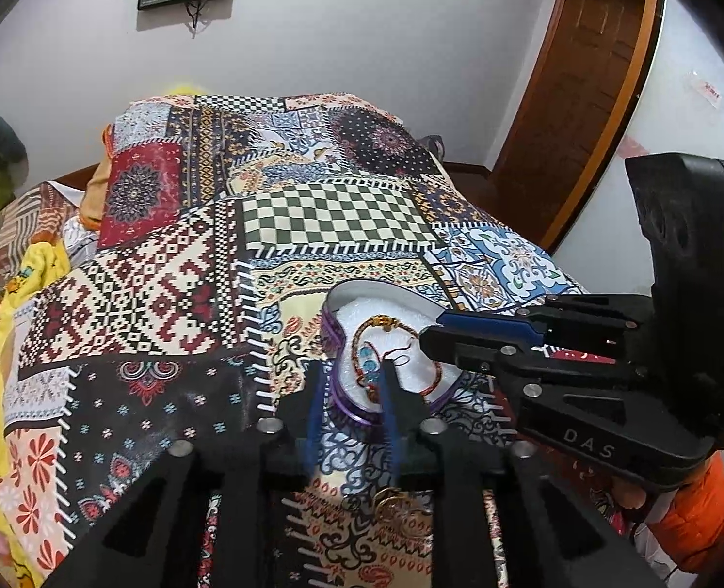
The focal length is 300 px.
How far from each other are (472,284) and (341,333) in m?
0.171

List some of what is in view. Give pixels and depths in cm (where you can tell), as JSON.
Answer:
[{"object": "heart-shaped box", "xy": [348, 414], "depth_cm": 13.6}, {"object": "quilt", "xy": [329, 215], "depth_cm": 29.4}, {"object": "gold hoops", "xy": [396, 508]}, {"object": "corded bracelet", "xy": [382, 324]}]

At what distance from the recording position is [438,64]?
1.273 m

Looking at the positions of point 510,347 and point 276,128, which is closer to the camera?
point 510,347

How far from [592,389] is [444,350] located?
76 millimetres

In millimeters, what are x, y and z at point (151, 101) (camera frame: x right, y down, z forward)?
(-470, -435, 436)

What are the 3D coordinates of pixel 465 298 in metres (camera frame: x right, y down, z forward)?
(0.095, 0.004, 0.264)

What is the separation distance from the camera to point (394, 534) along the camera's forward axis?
0.379 feet

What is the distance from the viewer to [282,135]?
0.544 metres

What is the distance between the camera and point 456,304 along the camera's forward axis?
0.845 feet

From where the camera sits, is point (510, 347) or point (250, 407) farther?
point (250, 407)

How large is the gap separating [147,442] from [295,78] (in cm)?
148.1

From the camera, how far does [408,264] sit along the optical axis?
0.281 m

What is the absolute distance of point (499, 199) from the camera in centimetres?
194.8

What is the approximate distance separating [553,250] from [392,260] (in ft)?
4.008

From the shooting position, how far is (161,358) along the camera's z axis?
16.5 cm

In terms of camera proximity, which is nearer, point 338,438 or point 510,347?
point 510,347

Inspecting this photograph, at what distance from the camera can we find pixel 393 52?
1150 millimetres
